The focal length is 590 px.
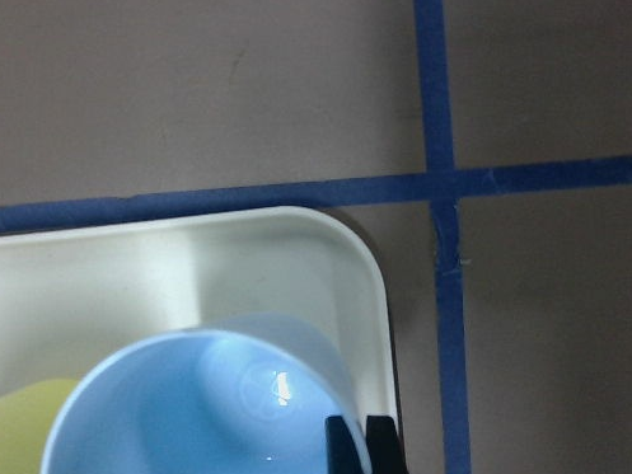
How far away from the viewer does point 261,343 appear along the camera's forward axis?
6.76 inches

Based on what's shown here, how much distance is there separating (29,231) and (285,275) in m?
0.101

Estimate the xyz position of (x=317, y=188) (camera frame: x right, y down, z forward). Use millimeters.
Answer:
(0, -18, 217)

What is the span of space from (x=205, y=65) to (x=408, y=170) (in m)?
0.083

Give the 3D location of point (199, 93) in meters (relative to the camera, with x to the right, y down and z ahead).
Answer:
(-0.043, -0.052, 0.215)

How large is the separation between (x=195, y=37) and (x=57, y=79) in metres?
0.054

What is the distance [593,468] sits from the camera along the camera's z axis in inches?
8.80

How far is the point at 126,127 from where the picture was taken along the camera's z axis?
0.715 feet

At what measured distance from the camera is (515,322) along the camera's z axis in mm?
218

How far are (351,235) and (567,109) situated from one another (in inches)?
3.44

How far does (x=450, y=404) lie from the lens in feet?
0.734

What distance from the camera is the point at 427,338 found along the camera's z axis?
22.1cm

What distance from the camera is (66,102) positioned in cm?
21.8

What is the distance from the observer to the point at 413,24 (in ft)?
0.678

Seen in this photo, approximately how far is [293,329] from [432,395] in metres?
0.062

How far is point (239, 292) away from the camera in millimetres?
220

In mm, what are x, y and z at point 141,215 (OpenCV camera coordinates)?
(-66, -8, 223)

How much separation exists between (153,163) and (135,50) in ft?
0.134
